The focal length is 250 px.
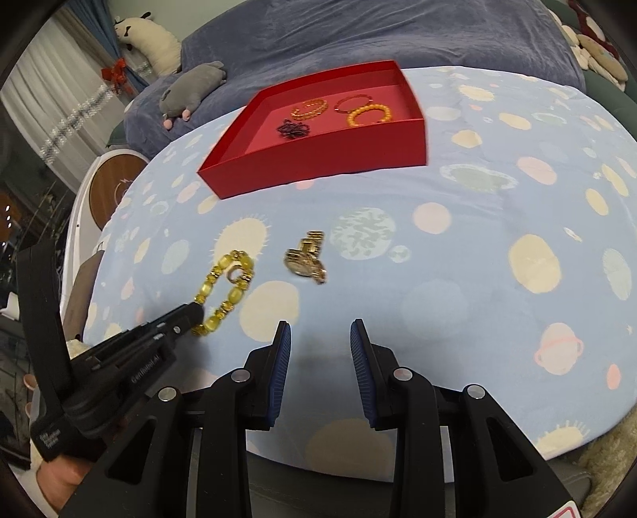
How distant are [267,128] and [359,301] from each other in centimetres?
32.5

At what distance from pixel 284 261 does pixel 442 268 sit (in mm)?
120

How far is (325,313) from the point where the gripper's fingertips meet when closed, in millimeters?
34

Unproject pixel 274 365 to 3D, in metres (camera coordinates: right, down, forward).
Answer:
(-0.017, 0.036, 0.087)

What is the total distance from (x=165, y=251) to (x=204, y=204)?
79 millimetres

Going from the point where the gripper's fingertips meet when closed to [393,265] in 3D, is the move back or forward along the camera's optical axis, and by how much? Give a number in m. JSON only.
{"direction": "forward", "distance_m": 0.034}

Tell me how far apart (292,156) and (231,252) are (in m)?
0.105

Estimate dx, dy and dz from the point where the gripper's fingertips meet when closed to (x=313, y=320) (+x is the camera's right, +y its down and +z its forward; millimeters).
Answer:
(-6, -1, 34)

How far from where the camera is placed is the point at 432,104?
25.3cm

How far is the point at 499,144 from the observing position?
0.605 ft

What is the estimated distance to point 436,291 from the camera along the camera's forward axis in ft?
0.473

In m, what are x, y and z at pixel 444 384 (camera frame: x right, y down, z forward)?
(0.070, 0.066, 0.116)

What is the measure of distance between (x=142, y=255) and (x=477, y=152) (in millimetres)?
438

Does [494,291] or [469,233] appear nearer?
[494,291]

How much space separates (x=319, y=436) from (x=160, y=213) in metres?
0.382

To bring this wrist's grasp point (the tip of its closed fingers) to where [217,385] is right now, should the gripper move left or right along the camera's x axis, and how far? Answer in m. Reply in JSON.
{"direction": "left", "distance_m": 0.035}

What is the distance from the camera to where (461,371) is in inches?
4.55

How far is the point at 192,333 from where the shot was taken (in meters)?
0.191

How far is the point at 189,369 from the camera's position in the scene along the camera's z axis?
0.570ft

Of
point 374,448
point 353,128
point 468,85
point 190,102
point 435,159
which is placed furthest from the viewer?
point 190,102

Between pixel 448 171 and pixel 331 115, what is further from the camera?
pixel 331 115

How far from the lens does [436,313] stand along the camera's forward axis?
13.8cm

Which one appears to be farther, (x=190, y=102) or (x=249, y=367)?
(x=190, y=102)

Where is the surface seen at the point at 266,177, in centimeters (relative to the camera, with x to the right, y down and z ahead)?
(-5.6, -9.4, 24.1)

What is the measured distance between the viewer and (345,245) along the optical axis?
184 mm

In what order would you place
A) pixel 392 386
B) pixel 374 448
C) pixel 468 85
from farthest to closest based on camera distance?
pixel 468 85
pixel 374 448
pixel 392 386

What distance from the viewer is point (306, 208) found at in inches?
8.56
